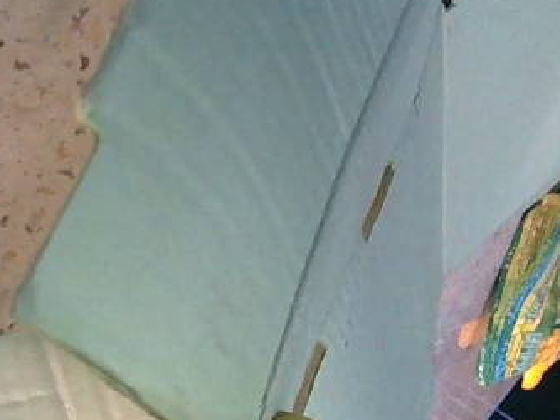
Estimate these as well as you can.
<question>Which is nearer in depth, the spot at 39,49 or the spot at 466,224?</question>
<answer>the spot at 39,49</answer>
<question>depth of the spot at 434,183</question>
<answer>23.6 cm</answer>
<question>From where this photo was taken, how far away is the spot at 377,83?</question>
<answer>16.1 cm</answer>
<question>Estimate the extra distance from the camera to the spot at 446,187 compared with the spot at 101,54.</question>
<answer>14.3 cm</answer>
